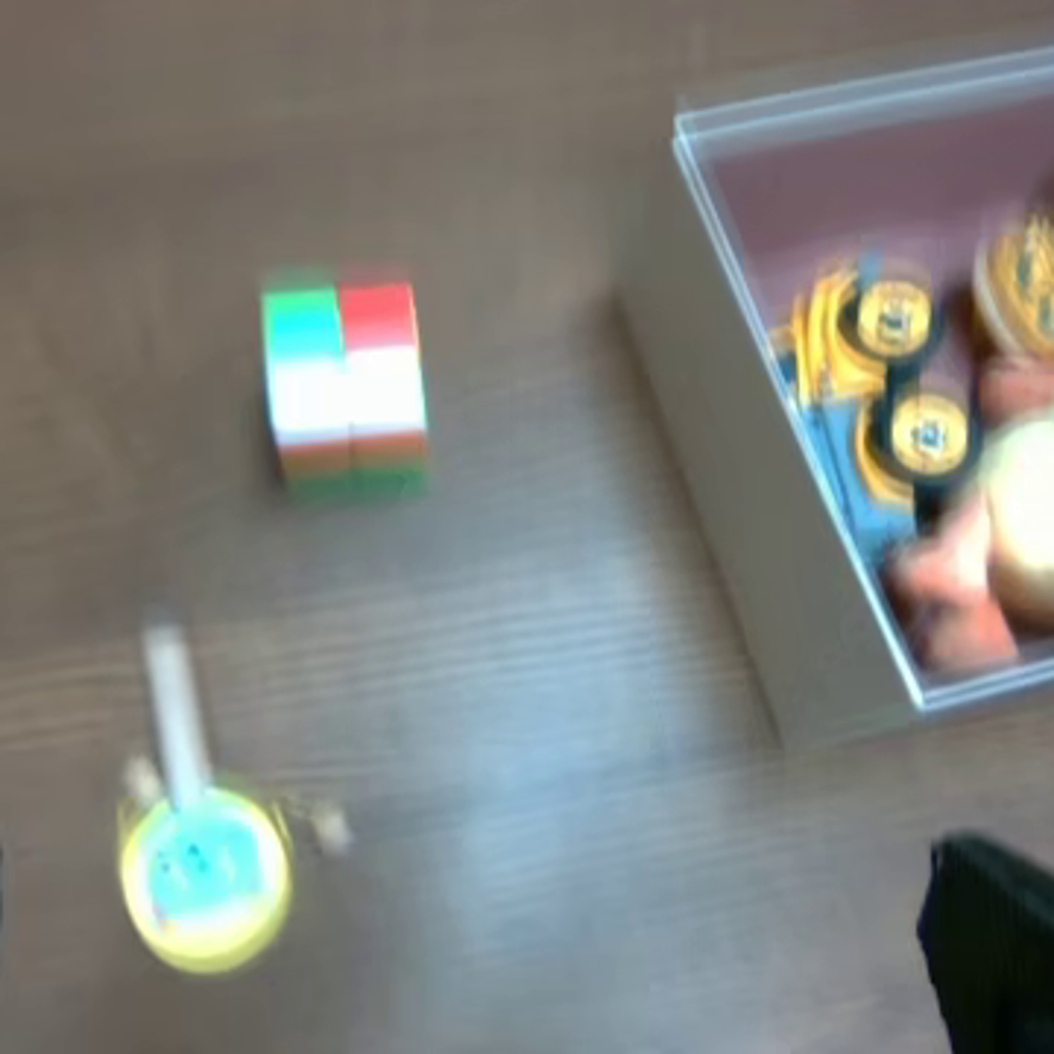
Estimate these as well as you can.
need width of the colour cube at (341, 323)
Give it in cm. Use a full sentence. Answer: From the image, the width of the colour cube at (341, 323) is estimated at 4.8 centimeters.
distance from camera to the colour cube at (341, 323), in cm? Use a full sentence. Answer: Relative to the camera, the colour cube at (341, 323) sits at a depth of 31.4 centimeters.
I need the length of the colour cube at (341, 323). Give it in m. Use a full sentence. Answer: Measured along its longest side, the colour cube at (341, 323) is about 0.072 meters.
